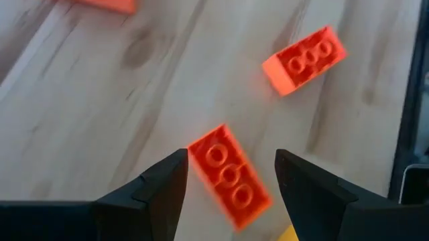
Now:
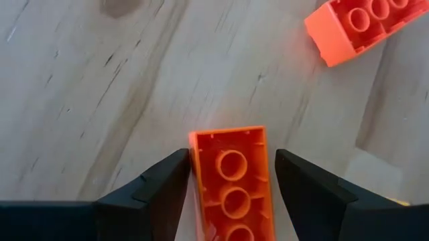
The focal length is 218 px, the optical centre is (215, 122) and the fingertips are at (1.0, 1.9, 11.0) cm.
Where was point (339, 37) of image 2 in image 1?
[284, 77]
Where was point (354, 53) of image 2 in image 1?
[294, 88]
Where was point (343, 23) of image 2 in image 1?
[286, 68]
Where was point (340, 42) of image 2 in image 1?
[284, 80]
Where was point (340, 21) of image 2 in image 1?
[284, 66]
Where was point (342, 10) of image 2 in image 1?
[285, 59]
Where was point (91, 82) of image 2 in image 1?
[117, 111]
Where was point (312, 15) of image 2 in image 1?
[266, 61]
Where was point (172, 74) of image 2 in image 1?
[171, 104]
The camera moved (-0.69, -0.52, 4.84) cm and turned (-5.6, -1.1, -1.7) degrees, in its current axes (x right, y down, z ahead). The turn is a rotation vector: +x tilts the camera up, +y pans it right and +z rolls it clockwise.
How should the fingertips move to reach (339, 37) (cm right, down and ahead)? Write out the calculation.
Match in image 1: (284, 77)
Lens distortion: small
Corrected for the turn = (284, 77) rotated by (5.6, 1.1, 1.7) degrees = (292, 56)
Disparity in x = 292 - 339 = -47 px
Pixels from centre = 292 - 215 = 77 px
Depth = (focal length * move right - pixels from centre * move ahead) / disparity = (218 * (-0.69) - 77 * 4.84) / (-47) = (-150.42 - 372.68) / (-47) = -523.1 / (-47) = 11.1 cm
Right of the camera = (x - centre x) * depth / focal length = (339 - 215) * 11.1 / 218 = 6.3 cm
Down from the camera = (y - centre y) * depth / focal length = (37 - 122) * 11.1 / 218 = -4.3 cm
From the fingertips = (right, down, depth) - fingertips = (6.3, -4.3, 11.1) - (1.0, 1.9, 11.0) = (5.3, -6.2, 0.1) cm
Between the fingers? no
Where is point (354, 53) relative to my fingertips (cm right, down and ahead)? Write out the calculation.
Match in image 1: (294, 88)
Lens distortion: small
Corrected for the turn = (294, 88) rotated by (5.6, 1.1, 1.7) degrees = (302, 68)
Disparity in x = 302 - 354 = -52 px
Pixels from centre = 302 - 215 = 87 px
Depth = (focal length * move right - pixels from centre * move ahead) / disparity = (218 * (-0.69) - 87 * 4.84) / (-52) = (-150.42 - 421.08) / (-52) = -571.5 / (-52) = 11.0 cm
Right of the camera = (x - centre x) * depth / focal length = (354 - 215) * 11.0 / 218 = 7.0 cm
Down from the camera = (y - centre y) * depth / focal length = (53 - 122) * 11.0 / 218 = -3.5 cm
From the fingertips = (right, down, depth) - fingertips = (7.0, -3.5, 11.0) - (1.0, 1.9, 11.0) = (6.0, -5.4, 0.0) cm
Between the fingers? no
